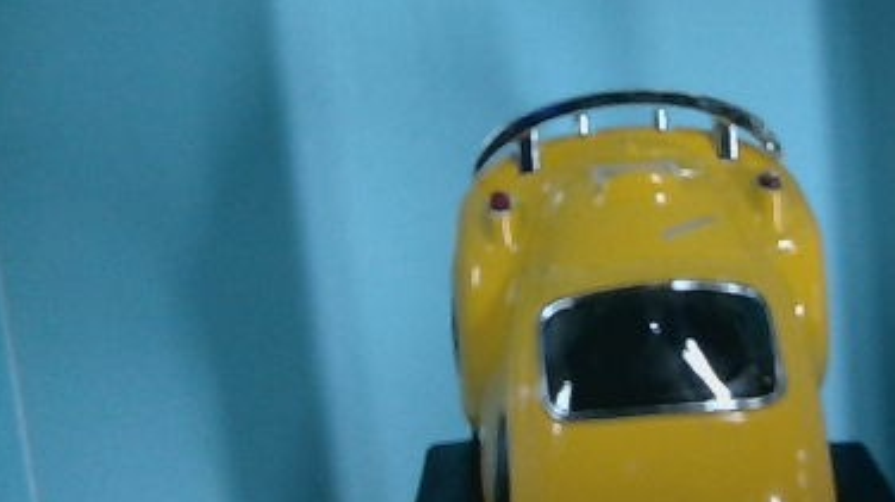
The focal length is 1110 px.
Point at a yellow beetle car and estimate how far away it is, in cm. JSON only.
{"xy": [641, 310], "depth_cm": 13.3}
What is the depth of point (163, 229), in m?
0.209
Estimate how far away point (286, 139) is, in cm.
20.8
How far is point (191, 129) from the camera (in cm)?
20.7
